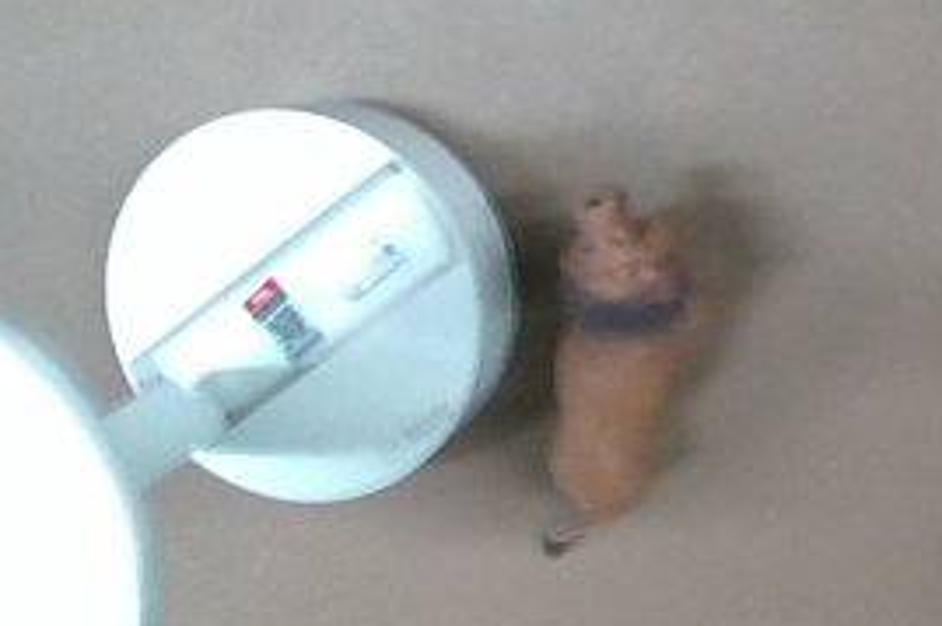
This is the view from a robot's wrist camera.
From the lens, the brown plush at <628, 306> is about 33.7 cm away.
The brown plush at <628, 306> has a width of 3.2 cm.
